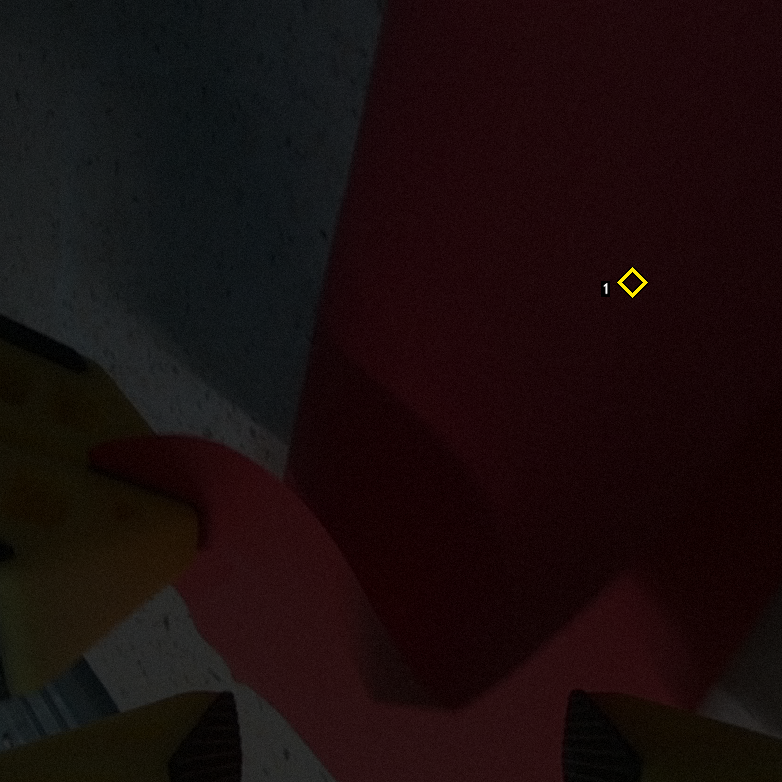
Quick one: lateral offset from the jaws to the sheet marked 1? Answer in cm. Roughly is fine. Right 3 cm.
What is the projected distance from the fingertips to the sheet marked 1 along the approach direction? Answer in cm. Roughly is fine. 3 cm.
